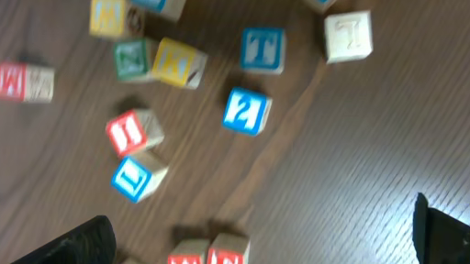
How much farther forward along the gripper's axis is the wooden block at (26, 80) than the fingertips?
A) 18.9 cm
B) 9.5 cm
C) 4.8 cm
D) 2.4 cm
A
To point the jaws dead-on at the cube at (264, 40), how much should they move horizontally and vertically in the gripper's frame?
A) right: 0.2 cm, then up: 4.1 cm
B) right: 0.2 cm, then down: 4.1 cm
A
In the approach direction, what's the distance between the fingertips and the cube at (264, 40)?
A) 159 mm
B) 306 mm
A
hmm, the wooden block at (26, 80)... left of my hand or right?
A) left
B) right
A
